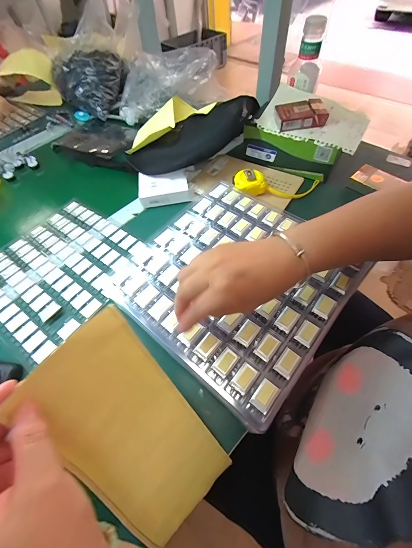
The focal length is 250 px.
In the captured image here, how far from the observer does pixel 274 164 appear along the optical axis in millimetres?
543

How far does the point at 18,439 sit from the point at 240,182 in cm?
47.3

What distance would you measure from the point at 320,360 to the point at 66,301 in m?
0.426

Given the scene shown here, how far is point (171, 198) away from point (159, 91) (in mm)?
379

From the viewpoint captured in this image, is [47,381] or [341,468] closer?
[47,381]

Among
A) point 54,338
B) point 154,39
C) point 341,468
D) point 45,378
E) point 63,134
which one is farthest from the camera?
point 154,39

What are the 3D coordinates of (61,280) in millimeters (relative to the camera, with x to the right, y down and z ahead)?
(-249, 10, 436)

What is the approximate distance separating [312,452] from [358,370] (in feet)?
0.317

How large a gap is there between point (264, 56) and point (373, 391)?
656 mm

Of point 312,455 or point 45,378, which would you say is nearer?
point 45,378

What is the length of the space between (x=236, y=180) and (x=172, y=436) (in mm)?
435

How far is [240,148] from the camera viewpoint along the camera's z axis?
1.833 feet

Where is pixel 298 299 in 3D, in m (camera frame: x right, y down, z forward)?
(0.116, 0.032, 0.316)

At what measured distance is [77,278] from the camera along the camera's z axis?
43.8 cm

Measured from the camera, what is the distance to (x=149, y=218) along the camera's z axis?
513 millimetres

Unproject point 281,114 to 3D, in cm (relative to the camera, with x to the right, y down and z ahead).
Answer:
(14.7, -30.9, 48.9)

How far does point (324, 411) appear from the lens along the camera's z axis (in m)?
0.271

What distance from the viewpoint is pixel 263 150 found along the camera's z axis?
53.3cm

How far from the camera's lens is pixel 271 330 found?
11.77 inches

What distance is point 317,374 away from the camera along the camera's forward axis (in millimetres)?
399

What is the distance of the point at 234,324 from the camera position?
30.3cm

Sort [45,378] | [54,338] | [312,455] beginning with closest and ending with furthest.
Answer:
[45,378]
[312,455]
[54,338]

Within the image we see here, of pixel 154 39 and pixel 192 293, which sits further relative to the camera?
pixel 154 39
